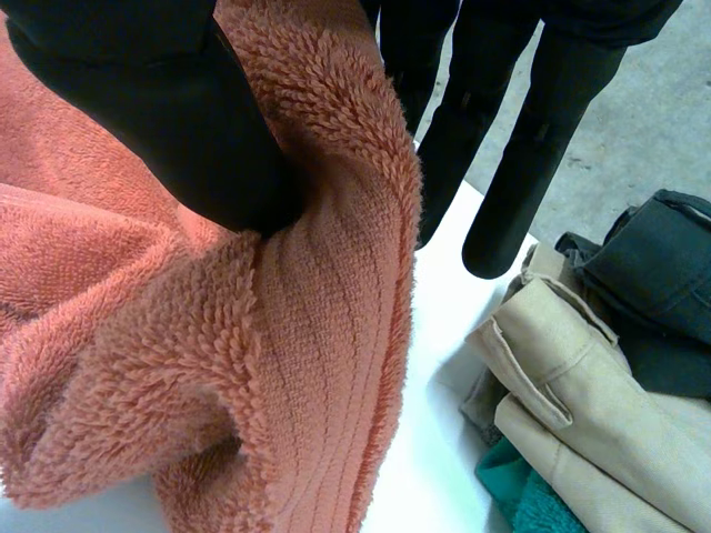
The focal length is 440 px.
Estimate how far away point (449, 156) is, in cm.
12.9
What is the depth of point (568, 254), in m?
0.339
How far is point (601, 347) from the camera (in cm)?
19.7
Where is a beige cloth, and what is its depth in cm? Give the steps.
Pixel: (553, 354)
Opposite edges: (542, 474), (640, 388)
Size in pixels = √((640 - 542)² + (474 - 388)²) = 130 px
Real size ≈ 5.8 cm
Depth = focal length × real size / size in pixels = 440 × 5.8 / 130 = 19.6 cm
